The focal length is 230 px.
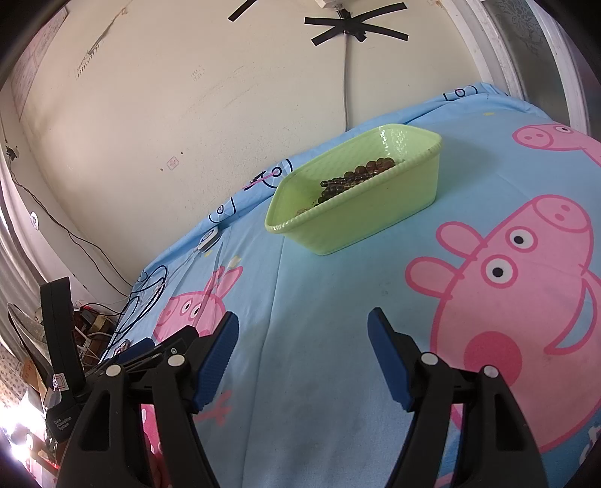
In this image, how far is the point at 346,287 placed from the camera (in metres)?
0.170

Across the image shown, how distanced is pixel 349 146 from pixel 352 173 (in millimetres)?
44

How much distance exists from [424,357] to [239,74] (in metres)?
0.515

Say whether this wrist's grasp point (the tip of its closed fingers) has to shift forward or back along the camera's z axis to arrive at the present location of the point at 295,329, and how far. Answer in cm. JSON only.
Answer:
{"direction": "forward", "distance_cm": 3.8}

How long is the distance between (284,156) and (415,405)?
48.1 centimetres

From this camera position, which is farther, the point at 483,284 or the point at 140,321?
the point at 140,321

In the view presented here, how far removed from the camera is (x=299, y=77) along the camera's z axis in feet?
1.146

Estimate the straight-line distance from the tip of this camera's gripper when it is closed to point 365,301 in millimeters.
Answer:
47

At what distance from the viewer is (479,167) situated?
0.170 m

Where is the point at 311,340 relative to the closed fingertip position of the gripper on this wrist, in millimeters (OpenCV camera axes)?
(5, 21, 22)

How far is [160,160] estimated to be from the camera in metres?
0.454

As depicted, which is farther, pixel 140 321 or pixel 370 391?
pixel 140 321

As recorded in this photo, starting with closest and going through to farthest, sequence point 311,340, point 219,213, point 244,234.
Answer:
point 311,340 < point 244,234 < point 219,213

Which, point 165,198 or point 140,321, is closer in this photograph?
point 140,321

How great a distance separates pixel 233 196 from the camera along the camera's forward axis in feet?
1.569

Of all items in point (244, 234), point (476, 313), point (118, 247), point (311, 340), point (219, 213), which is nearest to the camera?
point (476, 313)

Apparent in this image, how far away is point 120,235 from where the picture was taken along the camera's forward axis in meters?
0.593

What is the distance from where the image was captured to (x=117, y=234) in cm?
59.0

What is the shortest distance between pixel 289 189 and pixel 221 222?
0.879ft

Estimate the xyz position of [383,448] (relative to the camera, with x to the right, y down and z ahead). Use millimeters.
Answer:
(38, 89, 76)

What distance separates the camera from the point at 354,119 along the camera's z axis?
1.303ft

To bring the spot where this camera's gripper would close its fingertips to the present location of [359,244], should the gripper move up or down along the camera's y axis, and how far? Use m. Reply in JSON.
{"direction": "up", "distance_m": 0.047}

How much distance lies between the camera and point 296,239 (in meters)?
0.198

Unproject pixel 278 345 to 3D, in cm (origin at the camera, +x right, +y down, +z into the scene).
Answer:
(-1.8, 6.6, 16.4)

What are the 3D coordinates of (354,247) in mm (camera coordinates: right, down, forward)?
(45, -8, 198)

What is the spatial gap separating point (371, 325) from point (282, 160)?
1.422 feet

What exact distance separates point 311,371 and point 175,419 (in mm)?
99
